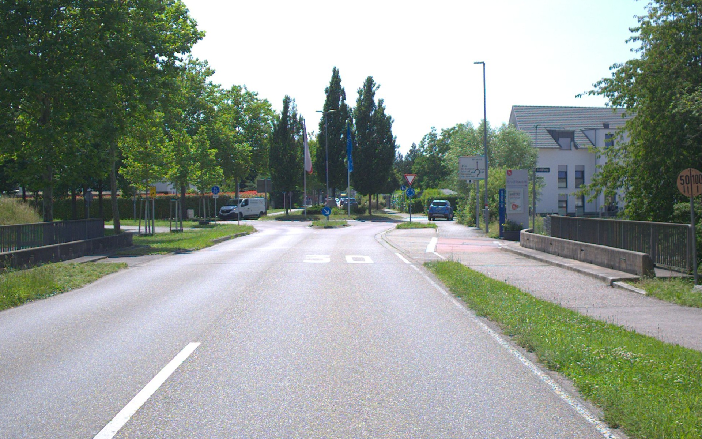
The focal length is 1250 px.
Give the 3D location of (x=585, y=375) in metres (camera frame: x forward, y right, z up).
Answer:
(10.04, 1.90, -1.28)

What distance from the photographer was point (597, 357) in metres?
11.0

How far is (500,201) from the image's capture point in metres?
71.3

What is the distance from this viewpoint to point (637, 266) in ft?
77.3

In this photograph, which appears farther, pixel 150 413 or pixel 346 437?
pixel 150 413

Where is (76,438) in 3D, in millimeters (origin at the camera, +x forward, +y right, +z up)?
(7711, -1672, -1363)

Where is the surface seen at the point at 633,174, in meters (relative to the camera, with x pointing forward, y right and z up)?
(35.79, 8.15, 1.16)

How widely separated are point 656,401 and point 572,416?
23.5 inches

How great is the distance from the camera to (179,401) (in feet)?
29.6

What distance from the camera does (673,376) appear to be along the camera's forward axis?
10.4m

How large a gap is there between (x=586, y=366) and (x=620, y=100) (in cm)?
2521

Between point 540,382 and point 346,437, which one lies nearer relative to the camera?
point 346,437

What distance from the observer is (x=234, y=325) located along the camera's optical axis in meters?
14.3

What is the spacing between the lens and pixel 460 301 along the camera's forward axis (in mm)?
18160

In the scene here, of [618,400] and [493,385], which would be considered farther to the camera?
[493,385]

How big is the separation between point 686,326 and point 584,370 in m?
6.44

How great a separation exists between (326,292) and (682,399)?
10629 millimetres

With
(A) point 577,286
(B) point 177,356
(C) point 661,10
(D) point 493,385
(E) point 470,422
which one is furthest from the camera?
(C) point 661,10

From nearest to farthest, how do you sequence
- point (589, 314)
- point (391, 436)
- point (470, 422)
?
point (391, 436) < point (470, 422) < point (589, 314)

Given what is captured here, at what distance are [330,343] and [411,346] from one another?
2.73ft

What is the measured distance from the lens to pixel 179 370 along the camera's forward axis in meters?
10.7

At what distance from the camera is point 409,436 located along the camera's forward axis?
7.93m

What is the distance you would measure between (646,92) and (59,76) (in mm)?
17783
